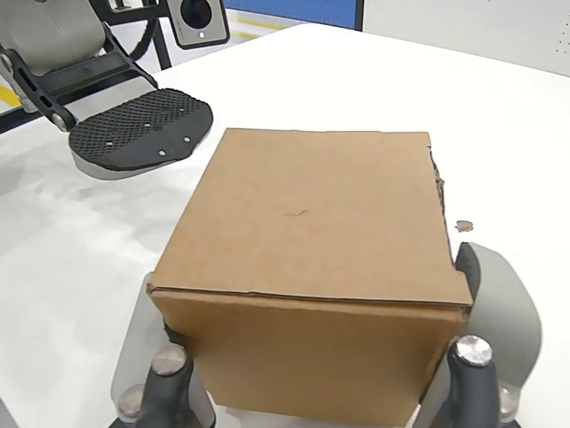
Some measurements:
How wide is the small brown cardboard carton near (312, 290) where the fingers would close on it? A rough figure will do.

Looks like 8 cm.

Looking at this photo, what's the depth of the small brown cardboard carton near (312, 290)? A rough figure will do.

It's 9 cm away.

